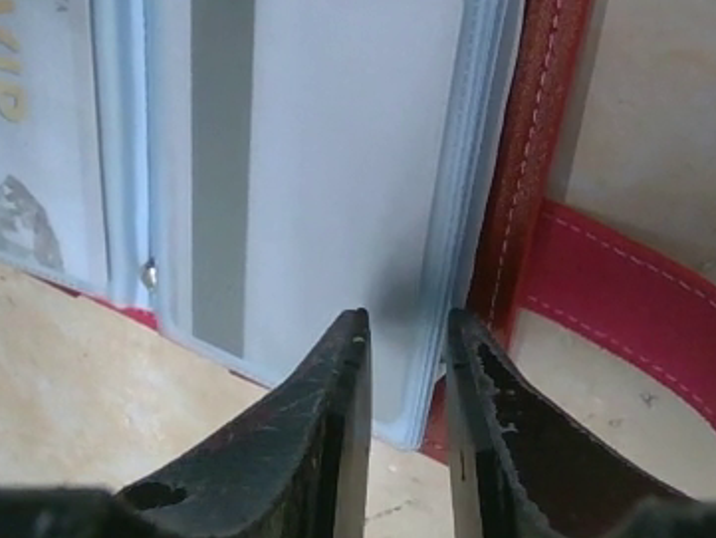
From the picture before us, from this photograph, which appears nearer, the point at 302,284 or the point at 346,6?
the point at 346,6

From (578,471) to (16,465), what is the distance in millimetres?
229

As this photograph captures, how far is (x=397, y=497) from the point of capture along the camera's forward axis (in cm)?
19.3

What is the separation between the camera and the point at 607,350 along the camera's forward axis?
5.54 inches

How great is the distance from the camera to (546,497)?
2.88 inches

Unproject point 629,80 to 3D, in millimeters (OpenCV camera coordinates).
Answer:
(41, -28, 123)

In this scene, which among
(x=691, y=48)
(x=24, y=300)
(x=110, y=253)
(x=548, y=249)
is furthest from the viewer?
(x=24, y=300)

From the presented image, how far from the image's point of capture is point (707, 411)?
128 mm

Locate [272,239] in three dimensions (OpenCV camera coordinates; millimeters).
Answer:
(-15, -6, 160)

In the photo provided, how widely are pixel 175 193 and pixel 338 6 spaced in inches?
2.15

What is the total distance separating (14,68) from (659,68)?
0.406ft

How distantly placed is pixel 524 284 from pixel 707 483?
1.95 inches

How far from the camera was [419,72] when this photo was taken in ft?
0.422

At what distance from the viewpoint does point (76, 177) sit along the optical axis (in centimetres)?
18.0

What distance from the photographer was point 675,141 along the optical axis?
0.408 ft

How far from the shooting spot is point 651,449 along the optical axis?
0.503 feet

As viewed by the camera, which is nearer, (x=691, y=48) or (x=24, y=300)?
(x=691, y=48)

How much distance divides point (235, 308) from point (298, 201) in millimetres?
32

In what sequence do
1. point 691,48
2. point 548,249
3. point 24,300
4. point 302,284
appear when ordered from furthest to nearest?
point 24,300 > point 302,284 > point 548,249 > point 691,48

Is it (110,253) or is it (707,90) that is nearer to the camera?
(707,90)

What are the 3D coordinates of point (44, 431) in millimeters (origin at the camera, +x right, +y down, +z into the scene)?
(-87, 45, 253)

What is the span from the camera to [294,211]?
0.505 feet

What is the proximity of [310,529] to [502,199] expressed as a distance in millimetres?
80
